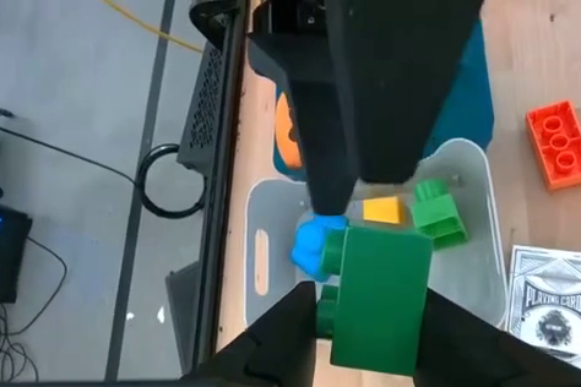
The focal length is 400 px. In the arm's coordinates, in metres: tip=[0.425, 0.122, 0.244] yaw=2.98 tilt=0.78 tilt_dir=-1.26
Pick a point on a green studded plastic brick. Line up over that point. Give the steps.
Green studded plastic brick: pixel (379, 300)
Where the gripper would land: (354, 293)
Gap right in the picture ≈ 0.013 m
Gap up in the picture ≈ -0.006 m
Picture right, in the arm's axes = (cos(yaw), sin(yaw)) = (cos(2.98), sin(2.98)) = (-0.987, 0.161)
Picture up, in the arm's axes = (-sin(yaw), cos(yaw)) = (-0.161, -0.987)
Move = gap right × picture right + gap up × picture up = 0.013 × (-0.987, 0.161) + (-0.006) × (-0.161, -0.987) = (-0.012, 0.008) m
New position = tip + move = (0.425, 0.122) + (-0.012, 0.008) = (0.413, 0.130) m
Length of the move = √((-0.012)² + 0.008²) = 0.014 m
Lined up already (within 0.02 m)? 0.014 < 0.02, so yes
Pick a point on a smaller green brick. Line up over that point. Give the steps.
Smaller green brick: pixel (440, 214)
Where the gripper would land: (354, 293)
Gap right in the picture ≈ 0.005 m
Gap up in the picture ≈ 0.081 m
Picture right, in the arm's axes = (cos(yaw), sin(yaw)) = (cos(2.98), sin(2.98)) = (-0.987, 0.161)
Picture up, in the arm's axes = (-sin(yaw), cos(yaw)) = (-0.161, -0.987)
Move = gap right × picture right + gap up × picture up = 0.005 × (-0.987, 0.161) + 0.081 × (-0.161, -0.987) = (-0.018, -0.079) m
New position = tip + move = (0.425, 0.122) + (-0.018, -0.079) = (0.407, 0.043) m
Length of the move = √((-0.018)² + (-0.079)²) = 0.081 m
Lined up already (within 0.02 m)? 0.081 ≥ 0.02, so no
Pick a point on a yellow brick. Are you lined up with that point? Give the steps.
Yellow brick: pixel (383, 211)
Where the gripper would land: (354, 293)
Gap right in the picture ≈ -0.045 m (measured in the arm's xy plane; from this camera angle, the point appears right of the landing spot)
Gap up in the picture ≈ 0.103 m
Picture right, in the arm's axes = (cos(yaw), sin(yaw)) = (cos(2.98), sin(2.98)) = (-0.987, 0.161)
Picture up, in the arm's axes = (-sin(yaw), cos(yaw)) = (-0.161, -0.987)
Move = gap right × picture right + gap up × picture up = -0.045 × (-0.987, 0.161) + 0.103 × (-0.161, -0.987) = (0.028, -0.109) m
New position = tip + move = (0.425, 0.122) + (0.028, -0.109) = (0.453, 0.013) m
Length of the move = √(0.028² + (-0.109)²) = 0.113 m
Lined up (within 0.02 m)? 0.113 ≥ 0.02, so no
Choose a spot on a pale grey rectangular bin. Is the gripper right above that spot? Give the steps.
Pale grey rectangular bin: pixel (477, 265)
Where the gripper would land: (354, 293)
Gap right in the picture ≈ 0.023 m
Gap up in the picture ≈ 0.056 m
Picture right, in the arm's axes = (cos(yaw), sin(yaw)) = (cos(2.98), sin(2.98)) = (-0.987, 0.161)
Picture up, in the arm's axes = (-sin(yaw), cos(yaw)) = (-0.161, -0.987)
Move = gap right × picture right + gap up × picture up = 0.023 × (-0.987, 0.161) + 0.056 × (-0.161, -0.987) = (-0.032, -0.052) m
New position = tip + move = (0.425, 0.122) + (-0.032, -0.052) = (0.393, 0.070) m
Length of the move = √((-0.032)² + (-0.052)²) = 0.061 m
Lined up (within 0.02 m)? 0.061 ≥ 0.02, so no
